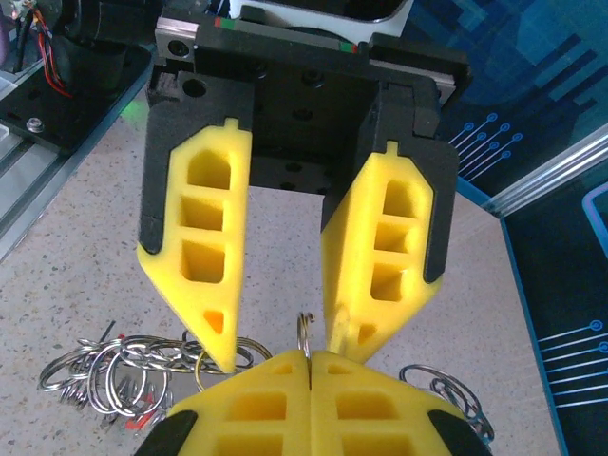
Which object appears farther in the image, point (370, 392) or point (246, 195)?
point (246, 195)

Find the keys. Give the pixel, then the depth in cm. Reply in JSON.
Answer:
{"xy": [142, 415], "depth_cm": 27.2}

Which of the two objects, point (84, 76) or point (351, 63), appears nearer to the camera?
point (351, 63)

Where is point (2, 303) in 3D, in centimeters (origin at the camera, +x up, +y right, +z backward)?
(-5.2, -22.0, -26.7)

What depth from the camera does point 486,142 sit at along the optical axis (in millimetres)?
755

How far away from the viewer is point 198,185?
0.101 metres

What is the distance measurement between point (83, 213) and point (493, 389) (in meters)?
0.548

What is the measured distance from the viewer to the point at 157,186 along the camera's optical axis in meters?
0.092

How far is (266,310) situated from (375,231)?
0.974 feet

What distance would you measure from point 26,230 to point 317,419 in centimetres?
33.2

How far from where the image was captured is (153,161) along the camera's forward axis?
0.303 feet

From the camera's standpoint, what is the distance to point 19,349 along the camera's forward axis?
260mm

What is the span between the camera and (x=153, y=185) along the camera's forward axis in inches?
3.61

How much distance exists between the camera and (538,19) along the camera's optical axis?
0.578 meters

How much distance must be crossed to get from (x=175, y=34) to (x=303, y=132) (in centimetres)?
4.8

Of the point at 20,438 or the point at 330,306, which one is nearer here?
the point at 330,306

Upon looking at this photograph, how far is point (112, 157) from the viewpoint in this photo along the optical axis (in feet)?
1.231

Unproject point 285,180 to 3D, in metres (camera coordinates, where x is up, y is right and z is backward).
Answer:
(0.020, -0.008, -0.150)
